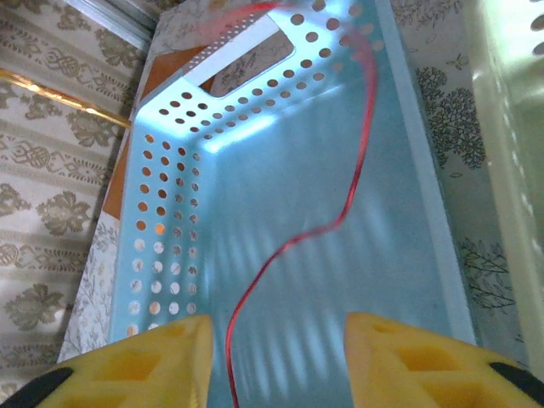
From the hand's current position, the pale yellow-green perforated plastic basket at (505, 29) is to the right.
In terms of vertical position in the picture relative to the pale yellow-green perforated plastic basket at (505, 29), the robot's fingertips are further down.
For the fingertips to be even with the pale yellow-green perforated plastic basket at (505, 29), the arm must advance 7.5 cm.
